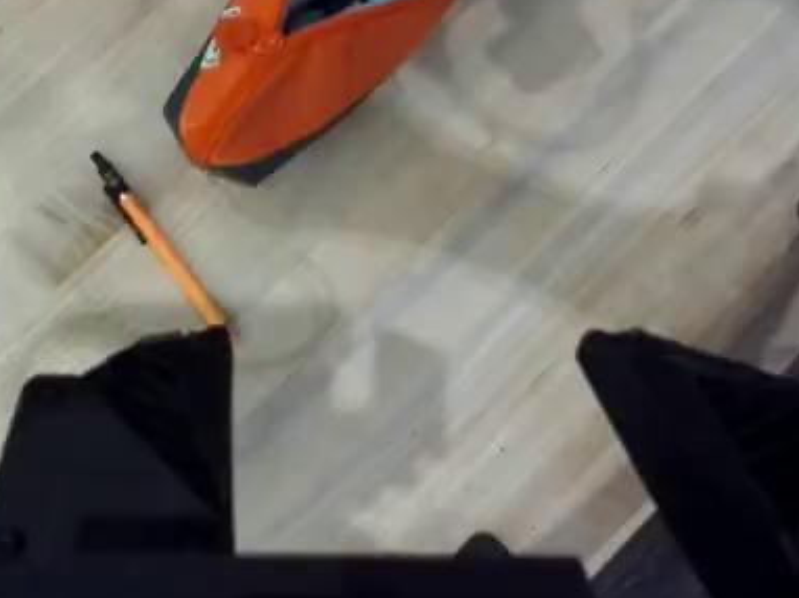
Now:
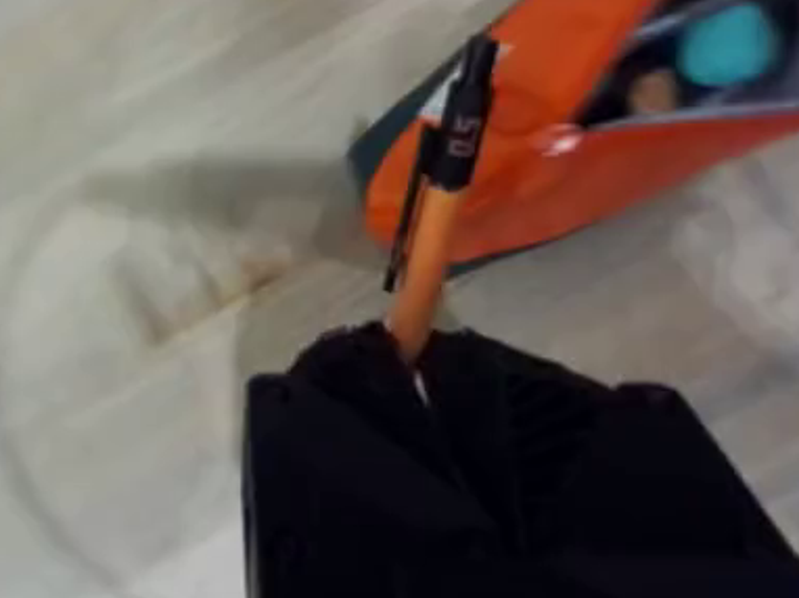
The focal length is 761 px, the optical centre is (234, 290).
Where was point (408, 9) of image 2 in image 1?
[178, 8]
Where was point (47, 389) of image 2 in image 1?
out of view
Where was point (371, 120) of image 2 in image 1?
[171, 89]
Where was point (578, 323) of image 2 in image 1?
[359, 194]
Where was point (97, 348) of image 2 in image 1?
[11, 302]
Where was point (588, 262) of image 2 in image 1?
[353, 150]
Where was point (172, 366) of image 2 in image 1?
[72, 301]
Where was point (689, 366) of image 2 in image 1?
[445, 205]
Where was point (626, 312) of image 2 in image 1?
[390, 178]
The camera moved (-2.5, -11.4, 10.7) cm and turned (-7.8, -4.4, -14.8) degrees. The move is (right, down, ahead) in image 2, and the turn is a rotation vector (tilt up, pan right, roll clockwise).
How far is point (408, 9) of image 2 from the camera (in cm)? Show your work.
Same point in image 1: (178, 8)
Lens distortion: small
Without the rotation = (178, 8) rotated by (7.8, 4.4, 14.8) degrees = (327, -114)
Parallax in y = -114 - 9 = -123 px
Pixels from centre = -114 - 290 = -404 px
Depth = (focal length * move down - pixels from centre * move ahead) / parallax = (761 * (-11.4) - (-404) * 10.7) / (-123) = (-8675.4 - (-4322.8)) / (-123) = -4352.6 / (-123) = 35.4 cm
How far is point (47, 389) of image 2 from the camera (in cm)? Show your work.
Same point in image 1: out of view, so can't triangulate
Estimated depth: about 36.4 cm
